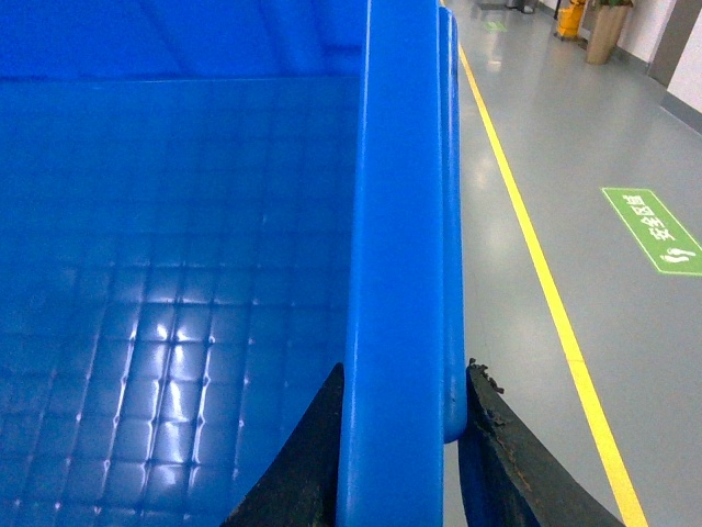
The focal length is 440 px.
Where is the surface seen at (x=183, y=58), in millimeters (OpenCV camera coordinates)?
(-104, -127, 260)

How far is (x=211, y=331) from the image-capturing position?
23.5 centimetres

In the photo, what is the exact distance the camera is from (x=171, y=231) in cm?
25.5

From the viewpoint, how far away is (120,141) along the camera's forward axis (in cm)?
27.4

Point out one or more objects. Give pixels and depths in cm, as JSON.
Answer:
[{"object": "green floor sign", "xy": [649, 230], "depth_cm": 204.2}]

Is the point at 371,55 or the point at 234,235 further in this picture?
the point at 234,235

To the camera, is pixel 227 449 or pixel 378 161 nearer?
pixel 378 161

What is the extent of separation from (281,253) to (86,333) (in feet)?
0.378

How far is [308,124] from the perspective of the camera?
267 mm

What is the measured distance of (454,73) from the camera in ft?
0.322

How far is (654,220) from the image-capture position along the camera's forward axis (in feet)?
6.892

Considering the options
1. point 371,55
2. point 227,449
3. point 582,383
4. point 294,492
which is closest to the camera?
point 294,492

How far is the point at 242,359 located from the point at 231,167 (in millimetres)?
115

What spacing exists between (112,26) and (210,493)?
25.0 centimetres

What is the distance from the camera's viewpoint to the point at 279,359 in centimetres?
22.7

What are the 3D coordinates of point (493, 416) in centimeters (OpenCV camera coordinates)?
(2.4, 2.5, 7.8)

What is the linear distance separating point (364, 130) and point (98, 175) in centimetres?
24.8

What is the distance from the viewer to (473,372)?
3.38 inches
